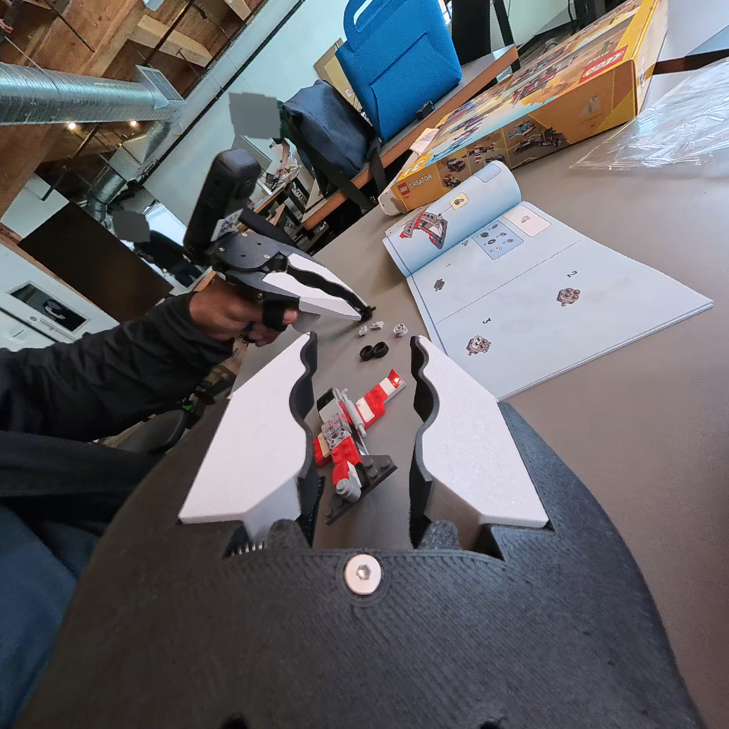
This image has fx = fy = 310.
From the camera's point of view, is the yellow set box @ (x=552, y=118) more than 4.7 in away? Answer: yes
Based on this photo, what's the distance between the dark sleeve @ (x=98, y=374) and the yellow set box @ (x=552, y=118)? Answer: 21.5 in
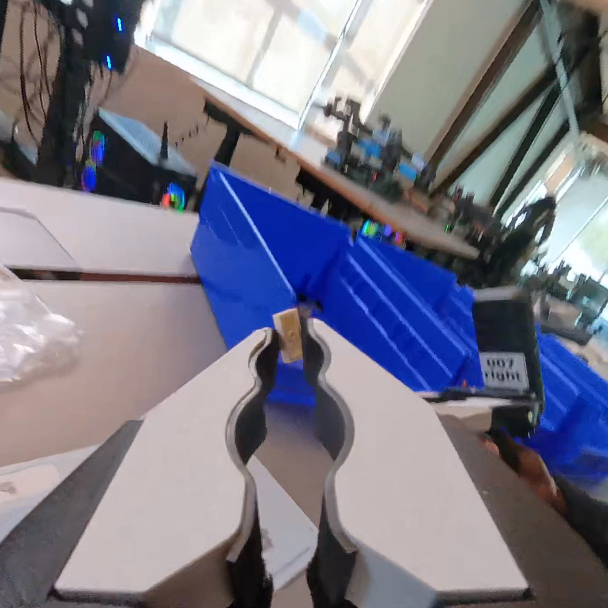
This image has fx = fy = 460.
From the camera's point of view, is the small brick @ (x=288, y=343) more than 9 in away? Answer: no
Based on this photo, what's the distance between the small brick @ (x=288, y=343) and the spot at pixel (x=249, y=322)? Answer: 10.2 in
